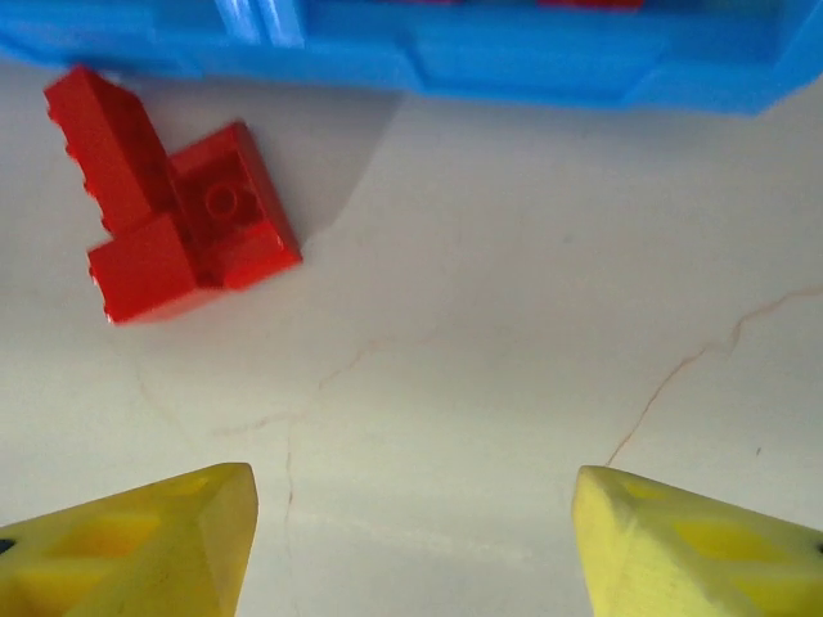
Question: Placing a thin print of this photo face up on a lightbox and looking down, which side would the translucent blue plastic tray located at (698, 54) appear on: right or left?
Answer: right

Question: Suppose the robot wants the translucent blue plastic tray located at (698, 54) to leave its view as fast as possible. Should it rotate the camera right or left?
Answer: left

